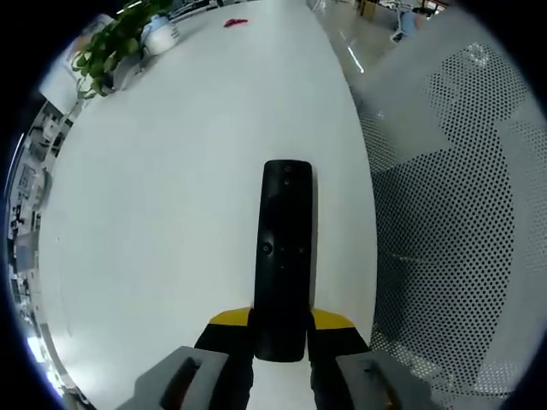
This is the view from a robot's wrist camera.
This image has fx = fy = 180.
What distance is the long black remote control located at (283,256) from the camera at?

roughly 110 mm

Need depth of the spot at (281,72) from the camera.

roughly 181 mm

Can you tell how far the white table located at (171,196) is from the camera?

roughly 149 mm

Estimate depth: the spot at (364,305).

roughly 122 mm

